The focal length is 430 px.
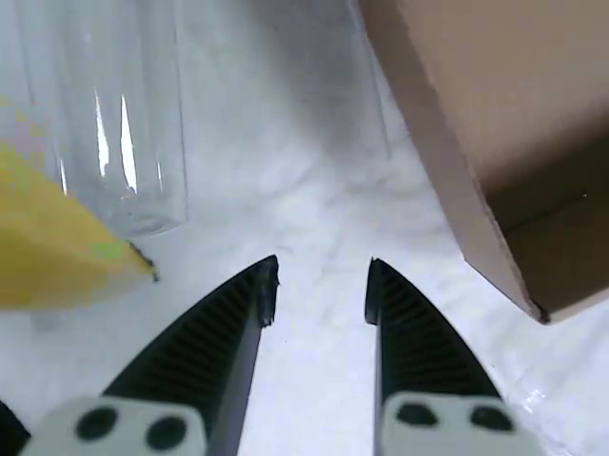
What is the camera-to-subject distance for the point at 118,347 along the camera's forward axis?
178 millimetres

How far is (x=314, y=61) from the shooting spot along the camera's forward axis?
155 mm

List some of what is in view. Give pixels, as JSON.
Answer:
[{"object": "clear bottle", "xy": [106, 113]}]

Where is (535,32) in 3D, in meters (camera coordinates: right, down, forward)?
(0.082, -0.072, 0.159)

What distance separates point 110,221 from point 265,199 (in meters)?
0.060

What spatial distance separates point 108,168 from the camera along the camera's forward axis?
16.0 centimetres

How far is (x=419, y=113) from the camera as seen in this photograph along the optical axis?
138mm

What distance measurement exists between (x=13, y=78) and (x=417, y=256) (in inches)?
6.46

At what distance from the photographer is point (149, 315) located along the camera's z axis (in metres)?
0.176

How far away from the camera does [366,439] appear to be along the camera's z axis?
198 millimetres

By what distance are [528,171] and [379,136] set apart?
0.062 m

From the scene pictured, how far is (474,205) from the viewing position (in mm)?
127

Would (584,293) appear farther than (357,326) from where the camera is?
No

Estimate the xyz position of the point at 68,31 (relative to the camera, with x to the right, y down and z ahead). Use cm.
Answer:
(-8.4, -6.8, 14.8)

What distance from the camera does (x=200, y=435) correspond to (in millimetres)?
71

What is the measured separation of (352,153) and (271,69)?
0.140 feet
